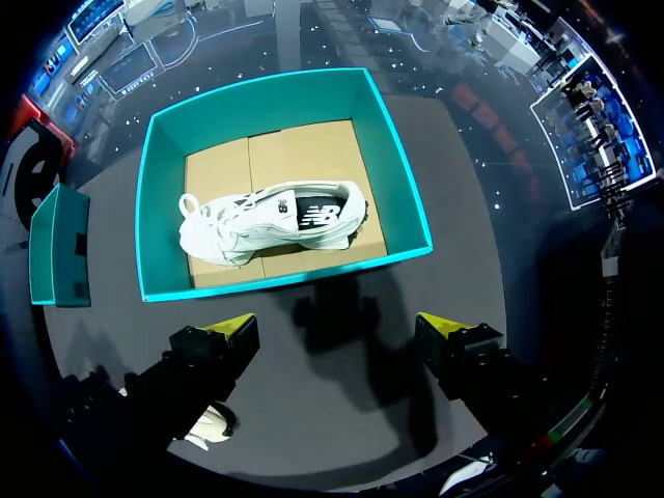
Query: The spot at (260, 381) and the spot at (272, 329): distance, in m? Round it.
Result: 0.11
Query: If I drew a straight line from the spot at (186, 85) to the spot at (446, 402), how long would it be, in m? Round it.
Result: 1.03
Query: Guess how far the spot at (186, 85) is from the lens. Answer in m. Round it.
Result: 0.39
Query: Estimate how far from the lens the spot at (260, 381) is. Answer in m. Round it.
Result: 0.31
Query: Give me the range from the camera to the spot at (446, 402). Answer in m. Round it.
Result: 0.34
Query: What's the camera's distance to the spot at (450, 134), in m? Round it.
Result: 0.45
